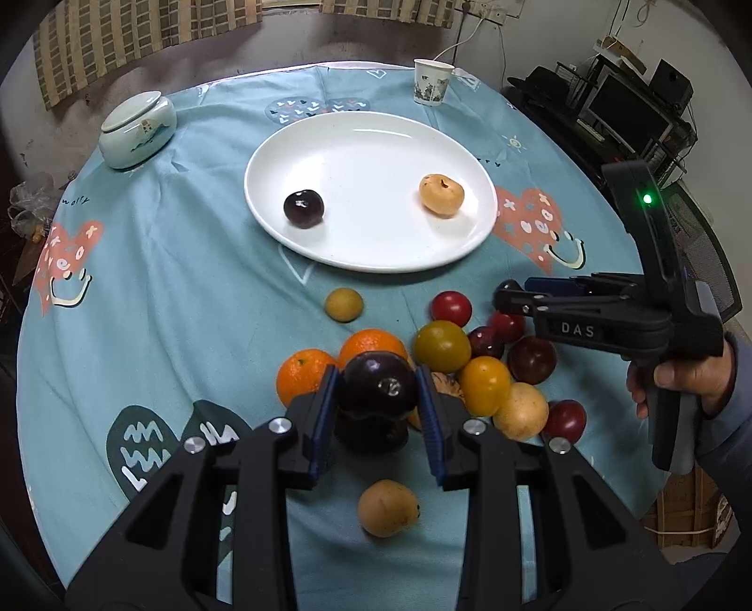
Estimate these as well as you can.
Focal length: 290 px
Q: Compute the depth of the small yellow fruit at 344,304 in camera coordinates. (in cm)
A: 20.6
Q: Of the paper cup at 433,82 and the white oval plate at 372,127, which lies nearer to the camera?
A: white oval plate
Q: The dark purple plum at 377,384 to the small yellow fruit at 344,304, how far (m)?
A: 0.108
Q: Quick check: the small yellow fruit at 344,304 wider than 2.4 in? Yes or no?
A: No
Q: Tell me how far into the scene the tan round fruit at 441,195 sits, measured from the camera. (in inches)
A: 10.1
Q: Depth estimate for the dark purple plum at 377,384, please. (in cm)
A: 10.4
